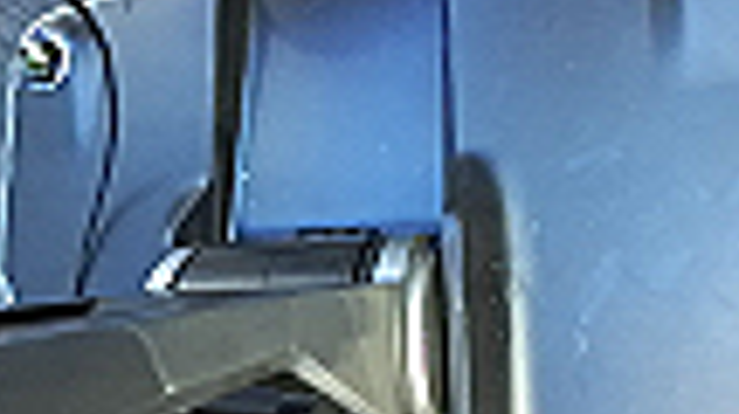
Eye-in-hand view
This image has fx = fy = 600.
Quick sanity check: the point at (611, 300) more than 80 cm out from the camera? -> No.
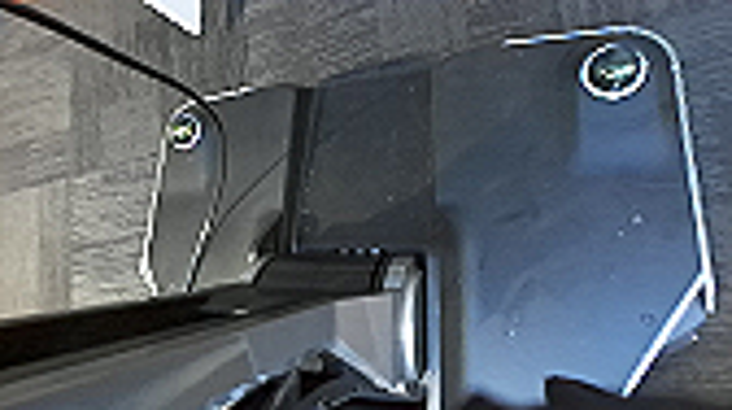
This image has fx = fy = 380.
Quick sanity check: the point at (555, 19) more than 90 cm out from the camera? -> No.
